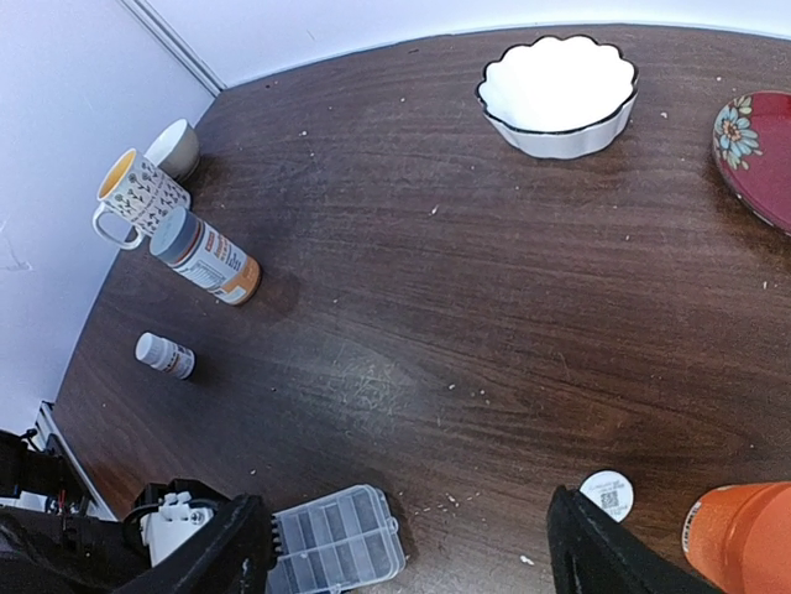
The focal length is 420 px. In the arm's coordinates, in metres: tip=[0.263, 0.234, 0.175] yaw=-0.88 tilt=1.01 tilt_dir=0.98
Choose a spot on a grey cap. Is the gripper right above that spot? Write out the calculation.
Grey cap: pixel (179, 225)
Spot straight below the gripper: (522, 511)
Gap right in the picture: about -0.231 m
Gap up in the picture: about 0.215 m
Picture right, in the arm's axes = (cos(yaw), sin(yaw)) = (cos(-0.88), sin(-0.88)) = (0.637, -0.771)
Picture up, in the arm's axes = (-sin(yaw), cos(yaw)) = (0.771, 0.637)
Move = gap right * picture right + gap up * picture up = -0.231 * (0.637, -0.771) + 0.215 * (0.771, 0.637) = (0.019, 0.315) m
New position = tip + move = (0.263, 0.234) + (0.019, 0.315) = (0.282, 0.549) m
Distance to move = sqrt(0.019^2 + 0.315^2) = 0.316 m
Lined up (within 0.02 m)? 0.316 >= 0.02, so no
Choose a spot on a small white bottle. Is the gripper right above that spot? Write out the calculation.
Small white bottle: pixel (168, 358)
Spot straight below the gripper: (522, 511)
Gap right in the picture: about -0.317 m
Gap up in the picture: about 0.136 m
Picture right, in the arm's axes = (cos(yaw), sin(yaw)) = (cos(-0.88), sin(-0.88)) = (0.637, -0.771)
Picture up, in the arm's axes = (-sin(yaw), cos(yaw)) = (0.771, 0.637)
Move = gap right * picture right + gap up * picture up = -0.317 * (0.637, -0.771) + 0.136 * (0.771, 0.637) = (-0.097, 0.331) m
New position = tip + move = (0.263, 0.234) + (-0.097, 0.331) = (0.166, 0.565) m
Distance to move = sqrt((-0.097)^2 + 0.331^2) = 0.345 m
Lined up (within 0.02 m)? 0.345 >= 0.02, so no
